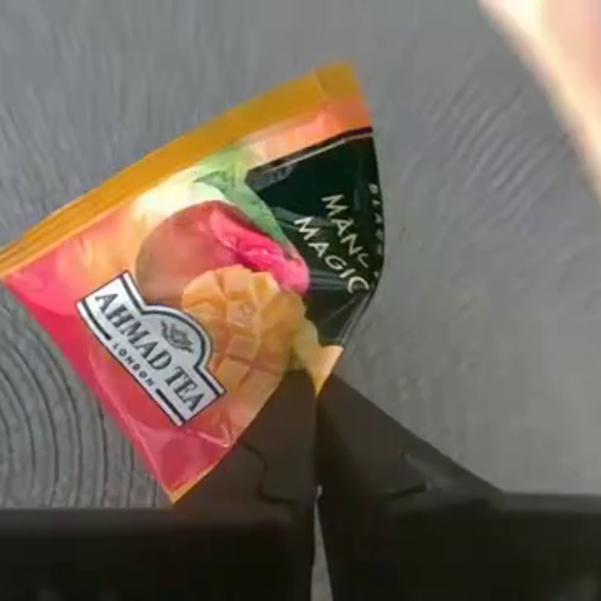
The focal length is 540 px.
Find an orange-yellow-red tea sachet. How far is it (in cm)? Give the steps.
Pixel: (194, 277)
Endpoints: (84, 376), (374, 154)
Span in pixels = √((374 - 84)² + (376 - 154)²) = 365 px
Real span ≈ 6.7 cm
Depth = focal length · real span / span in pixels = 540 · 6.7 / 365 = 9.9 cm
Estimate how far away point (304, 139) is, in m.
0.095
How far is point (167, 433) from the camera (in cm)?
10.2
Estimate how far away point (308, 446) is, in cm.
7.3
